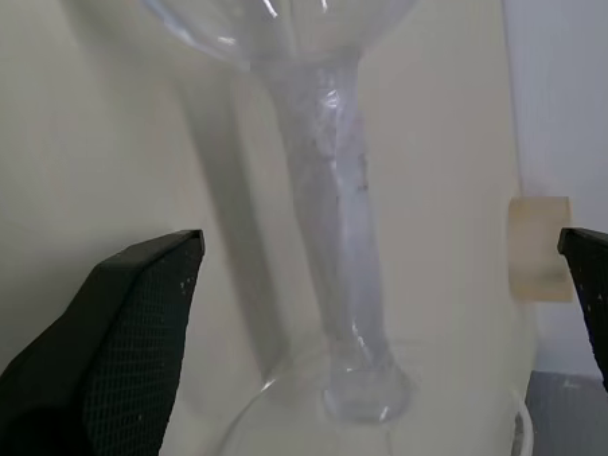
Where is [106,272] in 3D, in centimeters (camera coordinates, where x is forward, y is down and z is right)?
(7.5, 0.6, -2.7)

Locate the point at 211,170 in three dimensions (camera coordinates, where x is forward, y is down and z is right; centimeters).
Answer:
(12.3, -1.3, -2.1)

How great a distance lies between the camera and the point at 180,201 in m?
0.116

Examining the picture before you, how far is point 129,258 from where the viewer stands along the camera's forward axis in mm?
80

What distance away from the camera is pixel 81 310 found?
0.069 meters

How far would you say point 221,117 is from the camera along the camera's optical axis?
0.407 feet

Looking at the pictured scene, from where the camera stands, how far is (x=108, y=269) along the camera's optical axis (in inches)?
2.99

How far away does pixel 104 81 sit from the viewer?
3.85 inches

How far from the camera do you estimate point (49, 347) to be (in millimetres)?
64

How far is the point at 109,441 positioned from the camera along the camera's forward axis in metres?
0.065

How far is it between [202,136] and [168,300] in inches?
1.82

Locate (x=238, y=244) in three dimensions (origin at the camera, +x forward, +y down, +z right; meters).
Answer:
(0.133, 0.004, -0.016)

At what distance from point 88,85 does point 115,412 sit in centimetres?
5.8

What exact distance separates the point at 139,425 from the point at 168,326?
0.055 ft

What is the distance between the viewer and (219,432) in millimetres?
131
